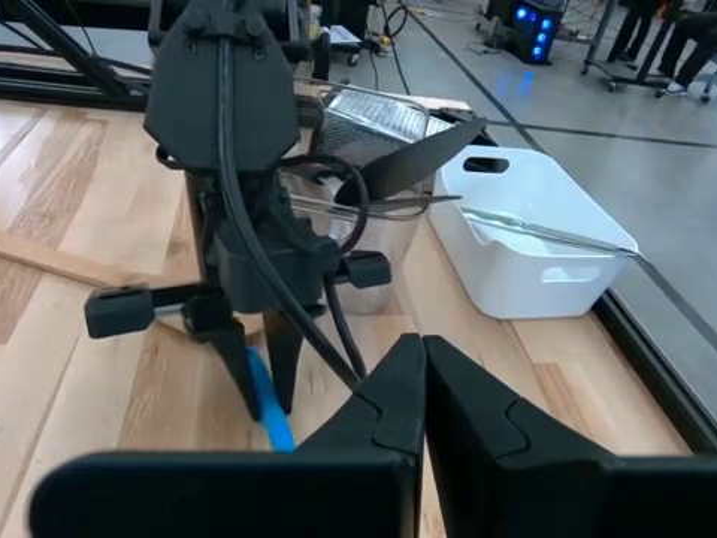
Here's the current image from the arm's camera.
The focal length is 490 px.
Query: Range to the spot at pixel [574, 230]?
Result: Roughly 48.9 cm.
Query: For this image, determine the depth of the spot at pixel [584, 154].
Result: 319.6 cm.
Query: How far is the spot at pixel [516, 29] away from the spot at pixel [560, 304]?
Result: Roughly 500.3 cm in a straight line.
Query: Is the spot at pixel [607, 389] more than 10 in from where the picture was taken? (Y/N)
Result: Y
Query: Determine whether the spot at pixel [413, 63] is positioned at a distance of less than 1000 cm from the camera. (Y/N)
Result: Y
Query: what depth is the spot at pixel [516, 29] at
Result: I'd estimate 463.8 cm.
